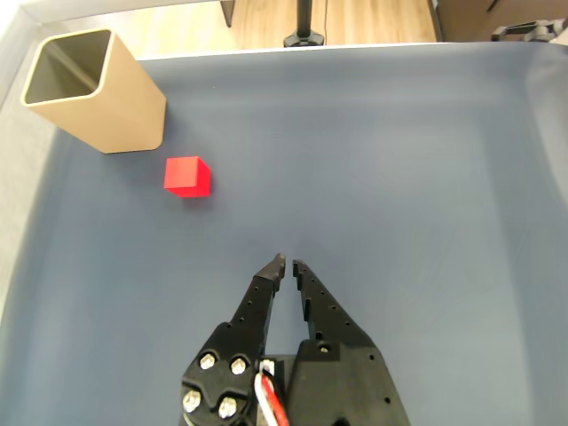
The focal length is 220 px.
(1) distance from the surface at (524, 172) to the surface at (508, 256) (centimeters)? No need to be exact.
Solution: roughly 8cm
(2) I want to know how far the surface at (343, 238) is from the camera. (in centimeters) No need to be exact.
Solution: roughly 21cm
(3) Does the surface at (510, 251) sit beyond the 45cm mark from the camera? Reply YES or NO.
Solution: NO
(4) What distance separates the surface at (508, 256) from the camera (centimeters)? No need to be exact.
Solution: roughly 19cm
(5) Please report the distance between the lens and the surface at (322, 193). (in centimeters) No need to be exact.
Solution: roughly 22cm
